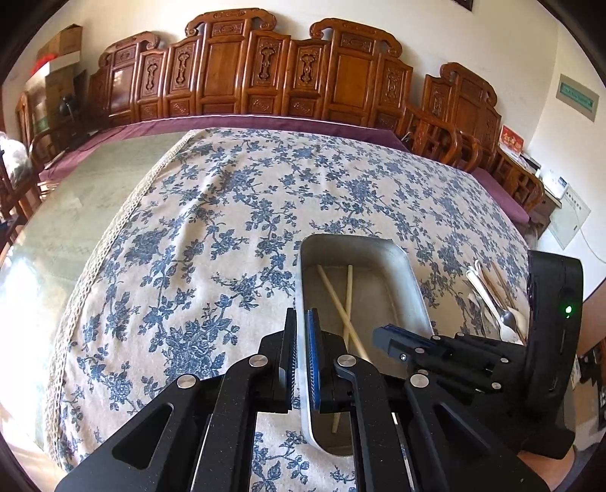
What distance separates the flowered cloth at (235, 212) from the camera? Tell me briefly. About 33.5 centimetres from the camera.
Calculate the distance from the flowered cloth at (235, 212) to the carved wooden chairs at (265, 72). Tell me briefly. It comes to 109.5 centimetres.
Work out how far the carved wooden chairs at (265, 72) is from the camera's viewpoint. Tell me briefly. That's 93.4 centimetres.
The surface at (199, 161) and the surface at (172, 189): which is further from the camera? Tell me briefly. My answer is the surface at (199, 161).
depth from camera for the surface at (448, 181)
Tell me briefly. Roughly 56.0 centimetres from the viewpoint.
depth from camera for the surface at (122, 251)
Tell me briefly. Estimated at 25.5 centimetres.
